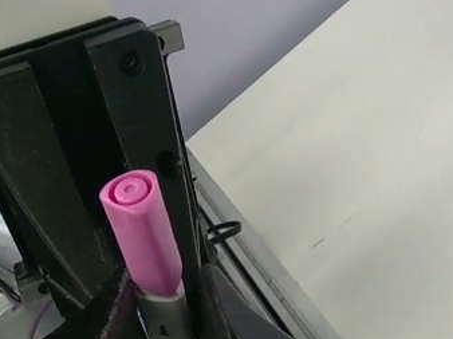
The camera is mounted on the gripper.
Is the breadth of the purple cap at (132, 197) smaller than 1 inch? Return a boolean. True
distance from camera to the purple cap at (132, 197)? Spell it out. Four inches.
